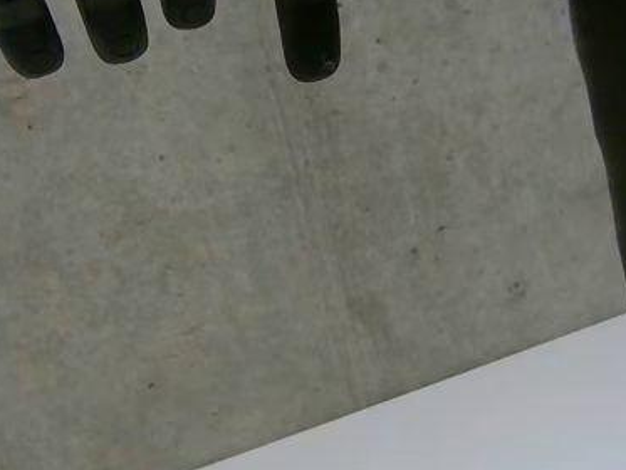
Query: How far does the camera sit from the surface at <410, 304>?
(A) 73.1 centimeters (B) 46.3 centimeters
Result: A
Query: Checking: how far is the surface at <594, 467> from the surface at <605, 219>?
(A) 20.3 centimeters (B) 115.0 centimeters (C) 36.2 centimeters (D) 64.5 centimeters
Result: C
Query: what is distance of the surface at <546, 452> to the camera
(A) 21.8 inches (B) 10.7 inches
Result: A
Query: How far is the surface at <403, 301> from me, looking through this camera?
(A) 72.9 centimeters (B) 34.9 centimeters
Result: A
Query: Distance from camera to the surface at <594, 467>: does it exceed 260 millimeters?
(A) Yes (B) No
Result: A
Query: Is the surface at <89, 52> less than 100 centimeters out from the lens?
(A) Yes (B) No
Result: A
